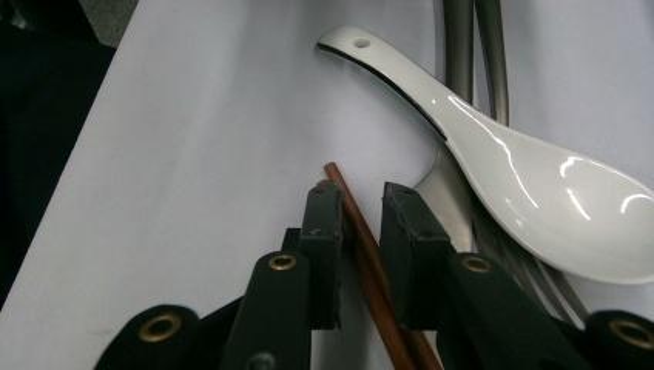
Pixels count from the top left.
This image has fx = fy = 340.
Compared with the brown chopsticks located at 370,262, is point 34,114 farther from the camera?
Yep.
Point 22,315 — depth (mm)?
96 mm.
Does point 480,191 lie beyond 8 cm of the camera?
Yep.
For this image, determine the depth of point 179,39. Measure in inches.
5.3 in.
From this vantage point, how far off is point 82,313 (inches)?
3.8 in.
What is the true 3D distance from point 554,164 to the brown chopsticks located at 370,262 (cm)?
7.1 cm.
